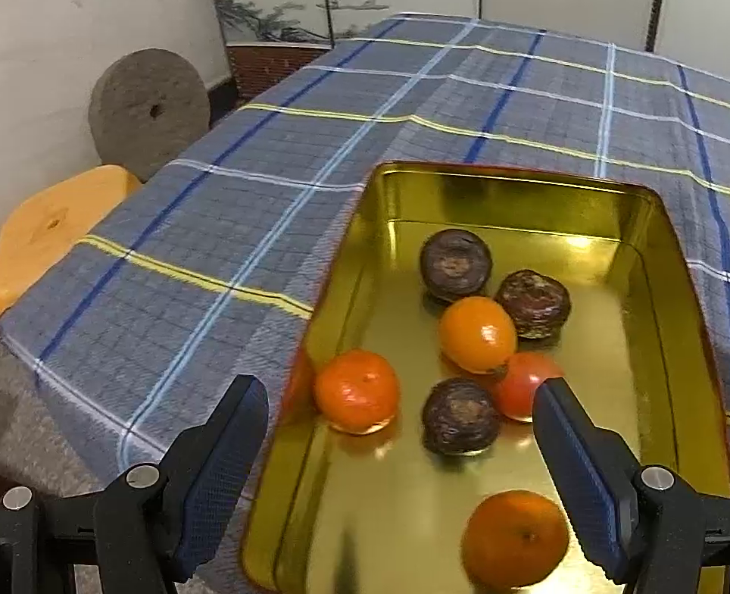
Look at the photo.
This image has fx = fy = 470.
camera range to the surface at (227, 404): 10.1 centimetres
the surface at (574, 466) compared to the surface at (532, 276), nearer: the surface at (574, 466)
measured distance the surface at (532, 276) to the surface at (574, 466): 15.4 centimetres
true distance the surface at (481, 37) to the surface at (472, 210): 39.9 centimetres
depth of the surface at (548, 23): 89.1 centimetres
